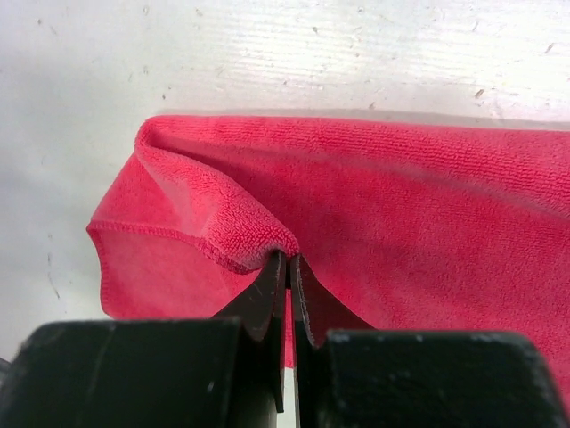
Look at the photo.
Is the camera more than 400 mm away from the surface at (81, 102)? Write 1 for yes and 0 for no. 0
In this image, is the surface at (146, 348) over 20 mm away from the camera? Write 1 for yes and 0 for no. 1
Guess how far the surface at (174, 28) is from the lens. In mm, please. Its depth is about 185 mm.
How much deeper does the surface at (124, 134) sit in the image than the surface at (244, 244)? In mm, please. Depth difference is 80 mm.
